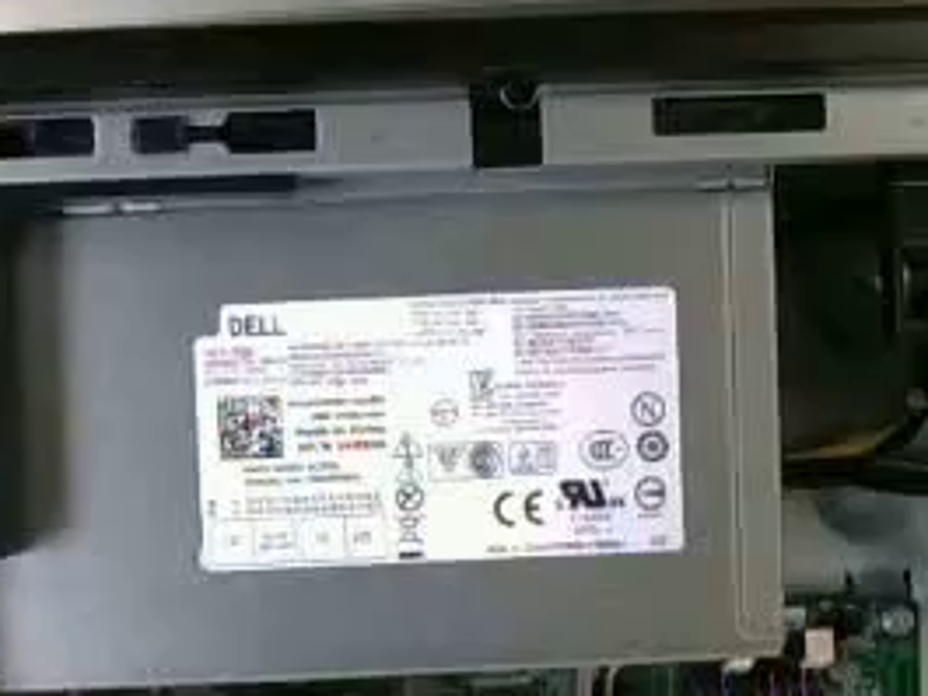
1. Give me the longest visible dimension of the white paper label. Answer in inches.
Around 3.0 in long.
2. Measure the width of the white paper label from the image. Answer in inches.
Just about 1.7 in.
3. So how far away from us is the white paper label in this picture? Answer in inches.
Looks like 8.8 in.
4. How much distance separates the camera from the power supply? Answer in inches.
Maybe 8.7 in.
